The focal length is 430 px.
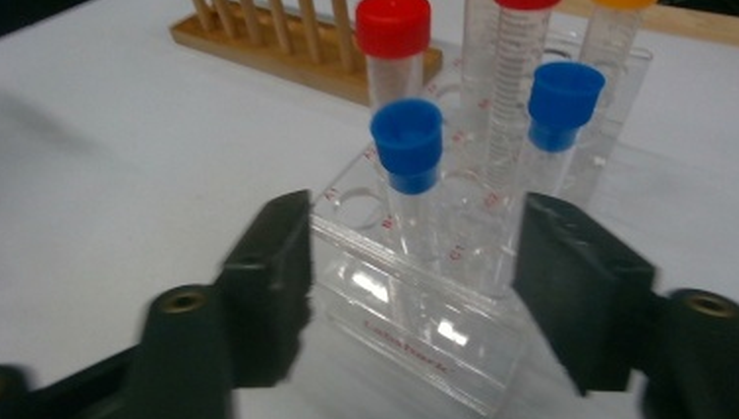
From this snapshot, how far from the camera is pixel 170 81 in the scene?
34.5 cm

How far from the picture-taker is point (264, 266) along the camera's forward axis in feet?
0.228

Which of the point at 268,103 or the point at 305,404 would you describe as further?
the point at 268,103

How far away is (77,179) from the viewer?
0.898 feet

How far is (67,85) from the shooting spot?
0.355m

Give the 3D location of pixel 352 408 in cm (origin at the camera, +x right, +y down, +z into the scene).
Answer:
(-0.6, 7.8, 16.8)

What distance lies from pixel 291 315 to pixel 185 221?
18.6cm

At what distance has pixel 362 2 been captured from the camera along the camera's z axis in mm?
114

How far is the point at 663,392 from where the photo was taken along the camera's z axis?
61 millimetres

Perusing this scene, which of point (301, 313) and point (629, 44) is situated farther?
point (629, 44)

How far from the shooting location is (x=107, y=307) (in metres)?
0.208

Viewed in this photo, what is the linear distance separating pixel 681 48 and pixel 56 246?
1.439 ft

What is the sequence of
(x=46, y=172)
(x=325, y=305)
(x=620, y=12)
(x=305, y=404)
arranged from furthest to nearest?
1. (x=46, y=172)
2. (x=325, y=305)
3. (x=305, y=404)
4. (x=620, y=12)

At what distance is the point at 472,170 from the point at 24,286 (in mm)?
233

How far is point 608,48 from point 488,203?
0.235 ft

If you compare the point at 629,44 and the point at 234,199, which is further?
the point at 234,199

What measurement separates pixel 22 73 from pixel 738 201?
0.533 metres

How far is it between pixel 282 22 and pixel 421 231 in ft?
0.795

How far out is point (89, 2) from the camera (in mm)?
471

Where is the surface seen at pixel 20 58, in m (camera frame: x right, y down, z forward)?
(-0.326, -0.141, 0.395)

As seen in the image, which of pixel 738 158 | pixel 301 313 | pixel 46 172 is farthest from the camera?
pixel 46 172

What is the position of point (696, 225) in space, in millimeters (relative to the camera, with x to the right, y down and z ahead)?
(163, 8, 210)

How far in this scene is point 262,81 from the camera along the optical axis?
13.10 inches
